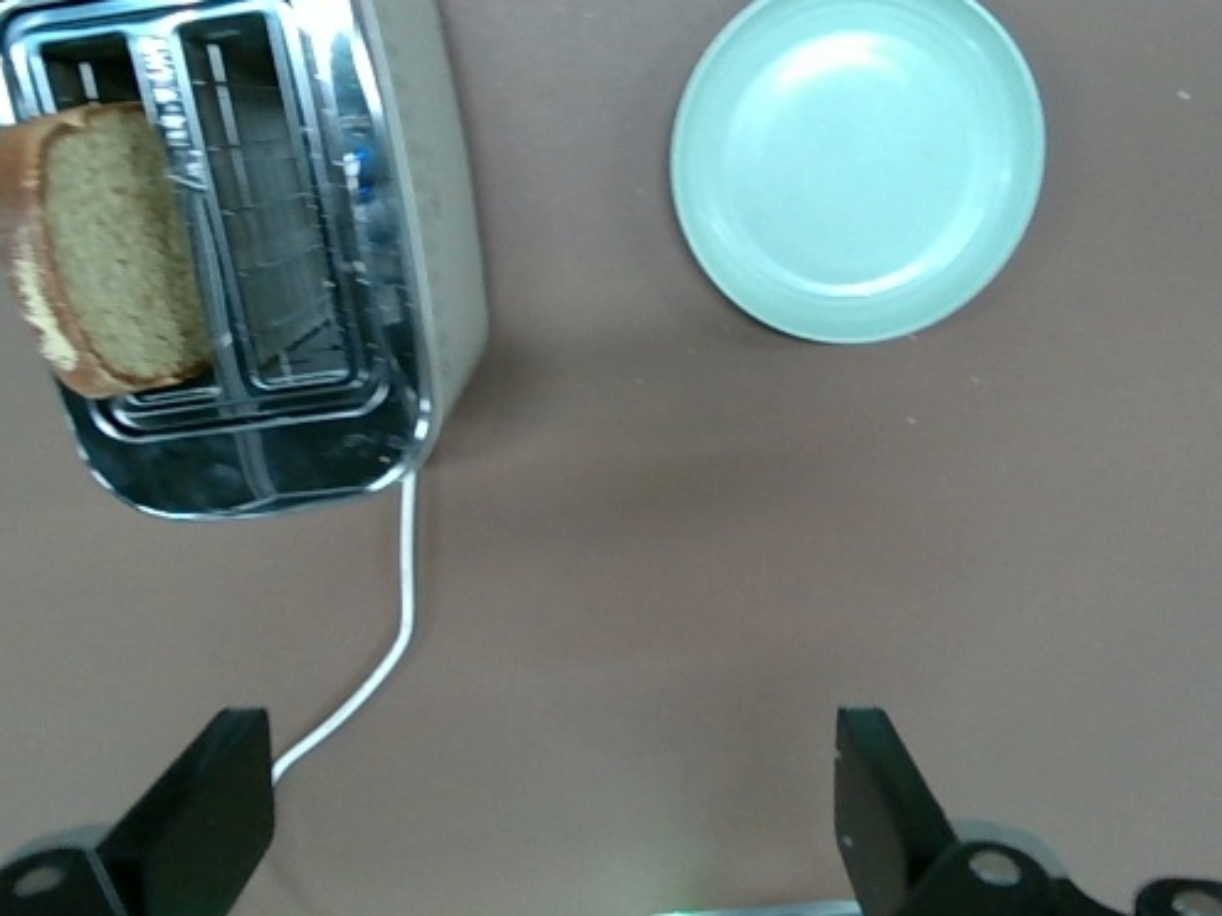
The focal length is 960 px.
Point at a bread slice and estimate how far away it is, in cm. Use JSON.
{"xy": [92, 233], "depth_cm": 33.9}
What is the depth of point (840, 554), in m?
0.598
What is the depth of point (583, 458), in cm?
58.2
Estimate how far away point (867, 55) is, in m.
0.516
